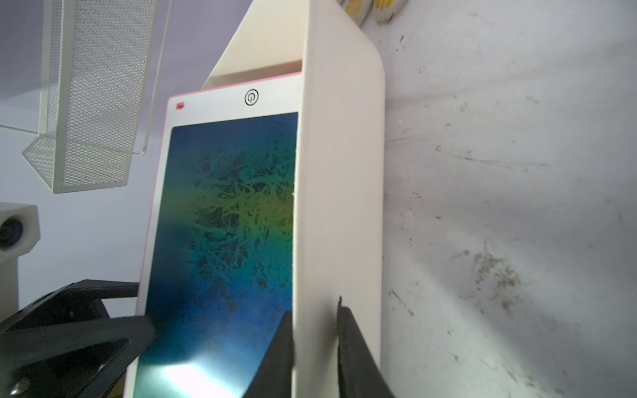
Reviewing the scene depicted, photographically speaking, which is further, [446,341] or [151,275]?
[151,275]

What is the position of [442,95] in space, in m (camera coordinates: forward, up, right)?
(0.125, 0.052, 0.072)

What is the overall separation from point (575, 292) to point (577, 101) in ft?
0.22

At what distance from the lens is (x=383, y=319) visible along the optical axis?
13.7 centimetres

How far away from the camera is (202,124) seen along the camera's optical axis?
191 mm

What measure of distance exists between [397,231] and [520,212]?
5.7cm

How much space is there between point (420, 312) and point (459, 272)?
1.17 inches

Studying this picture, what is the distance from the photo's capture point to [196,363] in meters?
0.16

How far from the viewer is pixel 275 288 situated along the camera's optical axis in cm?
14.4

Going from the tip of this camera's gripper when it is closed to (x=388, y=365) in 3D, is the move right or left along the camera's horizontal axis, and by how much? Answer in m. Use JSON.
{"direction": "right", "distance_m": 0.043}

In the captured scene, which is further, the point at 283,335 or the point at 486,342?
the point at 486,342

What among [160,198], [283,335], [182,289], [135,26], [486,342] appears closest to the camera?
[283,335]

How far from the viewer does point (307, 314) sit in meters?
0.08

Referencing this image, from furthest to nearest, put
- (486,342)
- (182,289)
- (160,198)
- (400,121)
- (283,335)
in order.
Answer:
(160,198) > (182,289) > (400,121) > (486,342) > (283,335)

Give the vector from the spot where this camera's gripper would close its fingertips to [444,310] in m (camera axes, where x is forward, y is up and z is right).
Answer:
(0.018, -0.004, 0.065)

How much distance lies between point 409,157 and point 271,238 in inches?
3.97

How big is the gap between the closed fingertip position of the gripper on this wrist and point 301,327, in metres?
0.02

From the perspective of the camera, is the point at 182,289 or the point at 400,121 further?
the point at 182,289

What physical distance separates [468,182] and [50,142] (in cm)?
36.0

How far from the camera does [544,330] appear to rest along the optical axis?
0.09 meters

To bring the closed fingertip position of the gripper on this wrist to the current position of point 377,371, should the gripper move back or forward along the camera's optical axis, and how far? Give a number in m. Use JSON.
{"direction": "back", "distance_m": 0.033}

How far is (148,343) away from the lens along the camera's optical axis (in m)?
0.17

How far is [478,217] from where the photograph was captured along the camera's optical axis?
106mm

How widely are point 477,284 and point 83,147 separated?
0.36m

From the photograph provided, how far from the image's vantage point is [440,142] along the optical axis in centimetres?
12.3

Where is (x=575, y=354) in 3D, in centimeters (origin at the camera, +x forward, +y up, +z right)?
(8.0, -5.3, 9.3)

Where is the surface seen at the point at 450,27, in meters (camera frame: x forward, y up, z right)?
(0.126, 0.089, 0.077)
